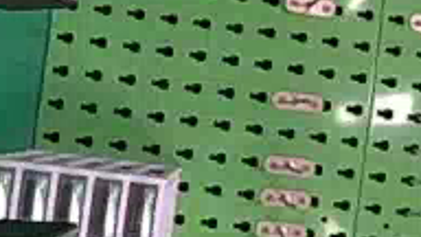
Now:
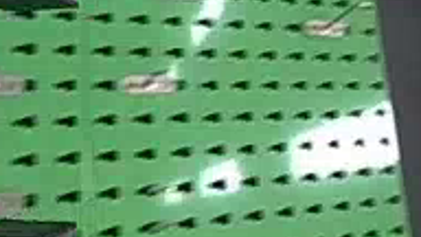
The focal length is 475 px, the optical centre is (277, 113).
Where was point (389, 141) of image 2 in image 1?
out of view
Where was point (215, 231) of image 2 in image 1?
out of view
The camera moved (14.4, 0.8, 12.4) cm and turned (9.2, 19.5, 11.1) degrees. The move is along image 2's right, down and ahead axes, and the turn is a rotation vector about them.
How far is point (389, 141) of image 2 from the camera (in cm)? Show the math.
Match in image 1: out of view, so can't triangulate
Estimated depth ~ 81.1 cm
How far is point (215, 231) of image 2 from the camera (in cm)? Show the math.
Match in image 1: out of view, so can't triangulate
Estimated depth ~ 66.5 cm
